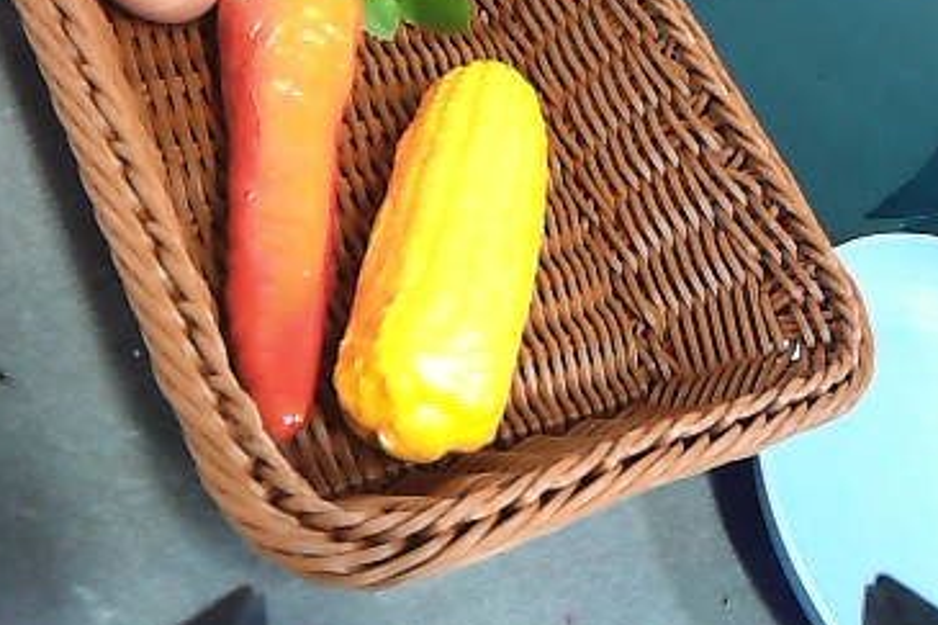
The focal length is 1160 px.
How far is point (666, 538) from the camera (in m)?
0.355
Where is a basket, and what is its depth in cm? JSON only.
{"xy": [715, 271], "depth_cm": 36.2}
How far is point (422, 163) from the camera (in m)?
0.318
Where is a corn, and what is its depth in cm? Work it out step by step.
Position in the image: (448, 261)
Opposite edges: (371, 242), (536, 282)
Apparent span = √((536 - 371)² + (282 - 242)²) = 170 px
Real span ≈ 4.5 cm
Distance = focal length × real span / apparent span = 1160 × 4.5 / 170 = 30.7 cm
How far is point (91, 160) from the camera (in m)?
0.260
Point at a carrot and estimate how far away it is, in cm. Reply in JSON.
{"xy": [283, 165], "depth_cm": 30.7}
